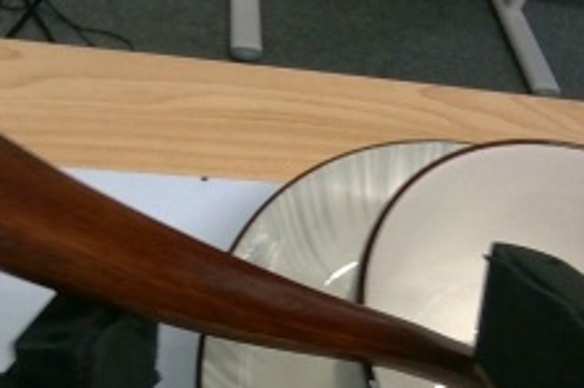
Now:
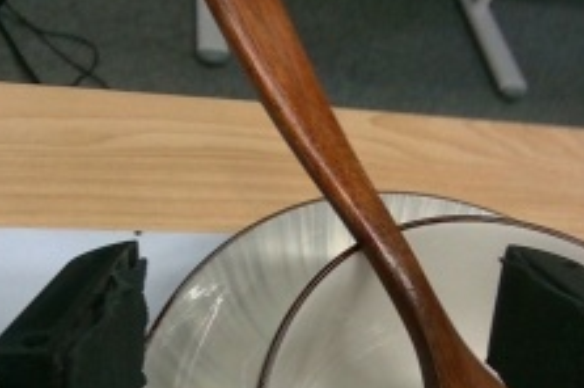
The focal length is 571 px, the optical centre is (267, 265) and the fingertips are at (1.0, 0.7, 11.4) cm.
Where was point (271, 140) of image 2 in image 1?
[323, 106]
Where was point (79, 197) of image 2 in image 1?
[144, 151]
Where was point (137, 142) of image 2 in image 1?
[196, 104]
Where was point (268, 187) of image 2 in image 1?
[321, 147]
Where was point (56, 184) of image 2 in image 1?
[122, 138]
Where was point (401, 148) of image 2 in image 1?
[450, 117]
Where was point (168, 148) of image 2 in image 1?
[226, 108]
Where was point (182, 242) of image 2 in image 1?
[243, 187]
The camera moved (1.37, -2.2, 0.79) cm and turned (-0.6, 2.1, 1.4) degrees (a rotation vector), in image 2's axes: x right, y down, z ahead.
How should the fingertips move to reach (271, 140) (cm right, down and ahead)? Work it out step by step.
Same point in image 1: (323, 106)
Lens distortion: small
Corrected for the turn = (323, 106) rotated by (0.6, -2.1, -1.4) degrees = (298, 99)
Shift in y = 99 - 140 = -41 px
Pixels from centre = 99 - 265 = -166 px
Depth = (focal length × move down - pixels from centre × move ahead) / shift = (571 × (-2.2) - (-166) × 0.79) / (-41) = (-1256.2 - (-131.14)) / (-41) = -1125.06 / (-41) = 27.4 cm
Right of the camera = (x - centre x) × depth / focal length = (271 - 267) × 27.4 / 571 = 0.2 cm
Down from the camera = (y - centre y) × depth / focal length = (140 - 265) × 27.4 / 571 = -6.0 cm
From the fingertips = (right, down, depth) - fingertips = (0.2, -6.0, 27.4) - (1.0, 0.7, 11.4) = (-0.8, -6.7, 16.0) cm
Between the fingers? no
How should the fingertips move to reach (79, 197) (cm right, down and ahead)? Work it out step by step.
Same point in image 1: (144, 151)
Lens distortion: small
Corrected for the turn = (144, 151) rotated by (0.6, -2.1, -1.4) degrees = (119, 147)
Shift in y = 147 - 197 = -50 px
Pixels from centre = 147 - 265 = -118 px
Depth = (focal length × move down - pixels from centre × move ahead) / shift = (571 × (-2.2) - (-118) × 0.79) / (-50) = (-1256.2 - (-93.22)) / (-50) = -1162.98 / (-50) = 23.3 cm
Right of the camera = (x - centre x) × depth / focal length = (79 - 267) × 23.3 / 571 = -7.7 cm
Down from the camera = (y - centre y) × depth / focal length = (197 - 265) × 23.3 / 571 = -2.8 cm
From the fingertips = (right, down, depth) - fingertips = (-7.7, -2.8, 23.3) - (1.0, 0.7, 11.4) = (-8.7, -3.5, 11.9) cm
Between the fingers? no
